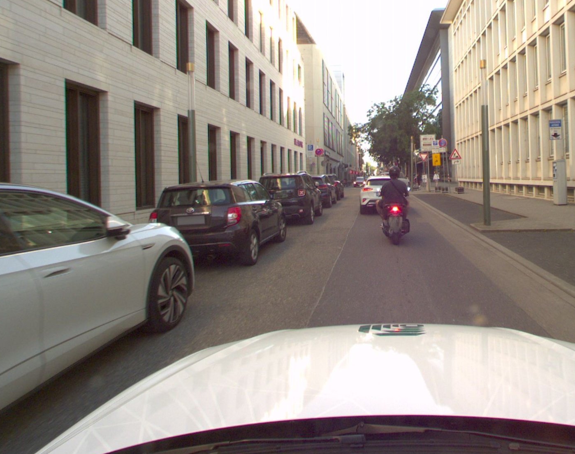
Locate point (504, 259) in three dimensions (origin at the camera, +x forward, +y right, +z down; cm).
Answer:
(655, 384, 63)

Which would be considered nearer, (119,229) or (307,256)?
(119,229)

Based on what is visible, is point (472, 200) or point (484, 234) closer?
point (484, 234)

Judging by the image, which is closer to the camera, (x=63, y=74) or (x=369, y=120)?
(x=63, y=74)

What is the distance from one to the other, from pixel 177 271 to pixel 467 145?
28.9 meters

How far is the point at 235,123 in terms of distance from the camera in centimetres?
1949

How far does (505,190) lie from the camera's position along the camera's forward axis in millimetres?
20675

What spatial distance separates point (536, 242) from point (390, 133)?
1633 inches

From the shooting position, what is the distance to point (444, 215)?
45.0 ft

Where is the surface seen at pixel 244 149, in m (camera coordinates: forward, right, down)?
(20.83, -1.98, -3.84)

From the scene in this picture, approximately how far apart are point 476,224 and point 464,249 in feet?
9.49

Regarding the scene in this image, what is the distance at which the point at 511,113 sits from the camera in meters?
18.3

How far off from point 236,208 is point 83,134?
588 cm

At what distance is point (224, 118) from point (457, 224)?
11.4m

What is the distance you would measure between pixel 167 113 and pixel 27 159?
5.37 m

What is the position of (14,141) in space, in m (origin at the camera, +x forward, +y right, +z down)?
(8.71, -4.87, -1.64)

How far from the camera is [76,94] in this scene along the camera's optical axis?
10220mm

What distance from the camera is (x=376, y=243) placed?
29.0 feet

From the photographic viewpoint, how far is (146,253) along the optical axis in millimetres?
4212

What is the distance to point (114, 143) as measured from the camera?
441 inches

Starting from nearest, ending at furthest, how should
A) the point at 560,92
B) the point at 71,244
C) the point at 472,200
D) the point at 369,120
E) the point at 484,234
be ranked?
the point at 71,244 < the point at 484,234 < the point at 560,92 < the point at 472,200 < the point at 369,120

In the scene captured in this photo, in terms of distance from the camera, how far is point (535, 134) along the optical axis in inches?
625

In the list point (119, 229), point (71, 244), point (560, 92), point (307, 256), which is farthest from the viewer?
point (560, 92)
